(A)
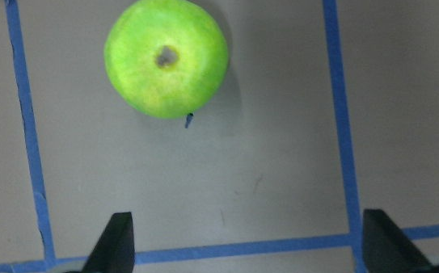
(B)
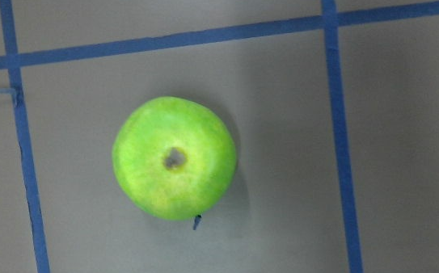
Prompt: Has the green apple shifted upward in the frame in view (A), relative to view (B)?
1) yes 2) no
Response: 1

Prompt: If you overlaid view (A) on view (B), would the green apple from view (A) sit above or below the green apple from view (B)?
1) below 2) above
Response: 2

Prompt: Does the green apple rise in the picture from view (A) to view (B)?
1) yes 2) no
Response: 2

